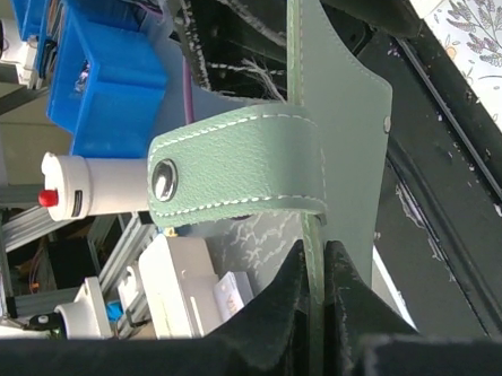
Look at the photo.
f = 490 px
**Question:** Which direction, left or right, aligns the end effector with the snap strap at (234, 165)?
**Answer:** That's left.

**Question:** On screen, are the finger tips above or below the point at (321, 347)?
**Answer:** In the image, the finger tips are above the point at (321, 347).

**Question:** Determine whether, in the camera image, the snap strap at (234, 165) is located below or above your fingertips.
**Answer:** In the camera image, the snap strap at (234, 165) is above the fingertips.

